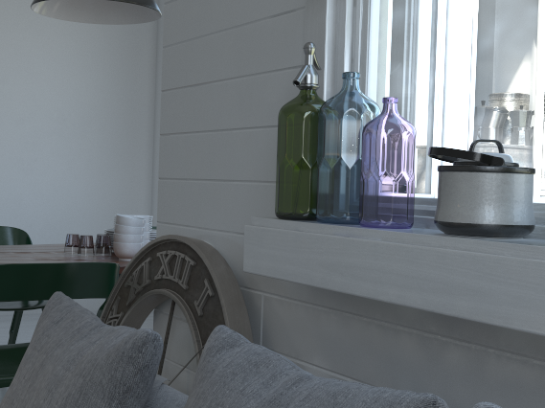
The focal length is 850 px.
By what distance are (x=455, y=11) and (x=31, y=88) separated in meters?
6.64

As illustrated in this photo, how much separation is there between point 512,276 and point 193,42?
5.17 feet

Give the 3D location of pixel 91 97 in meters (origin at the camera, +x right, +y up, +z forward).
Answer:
(-1.76, 1.04, 8.17)

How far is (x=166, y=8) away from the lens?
9.32 feet

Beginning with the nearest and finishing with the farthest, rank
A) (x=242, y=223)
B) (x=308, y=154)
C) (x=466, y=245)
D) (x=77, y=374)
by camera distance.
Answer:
(x=466, y=245)
(x=77, y=374)
(x=242, y=223)
(x=308, y=154)

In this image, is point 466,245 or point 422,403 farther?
point 466,245

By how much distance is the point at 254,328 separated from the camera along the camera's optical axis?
233 centimetres

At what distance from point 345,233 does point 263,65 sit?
29.0 inches

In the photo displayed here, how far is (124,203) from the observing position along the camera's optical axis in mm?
8403

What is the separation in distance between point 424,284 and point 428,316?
0.25 m

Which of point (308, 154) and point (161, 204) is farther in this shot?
point (308, 154)

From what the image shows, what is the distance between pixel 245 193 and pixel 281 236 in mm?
478

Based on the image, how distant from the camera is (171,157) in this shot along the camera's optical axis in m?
2.78

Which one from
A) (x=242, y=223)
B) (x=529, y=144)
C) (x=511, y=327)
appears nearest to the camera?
(x=511, y=327)

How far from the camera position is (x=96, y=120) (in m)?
8.21

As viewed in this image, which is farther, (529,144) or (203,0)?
(203,0)

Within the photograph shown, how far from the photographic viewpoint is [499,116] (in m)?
1.69

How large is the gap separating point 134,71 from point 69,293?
5573 millimetres

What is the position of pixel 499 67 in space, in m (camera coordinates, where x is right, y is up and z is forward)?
(0.45, 0.27, 1.69)

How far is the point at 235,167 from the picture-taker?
7.98 ft

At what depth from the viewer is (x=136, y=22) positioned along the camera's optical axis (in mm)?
4488

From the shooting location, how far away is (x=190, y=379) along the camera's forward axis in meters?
2.64

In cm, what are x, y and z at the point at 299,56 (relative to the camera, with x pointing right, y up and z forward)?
(7, 37, 216)
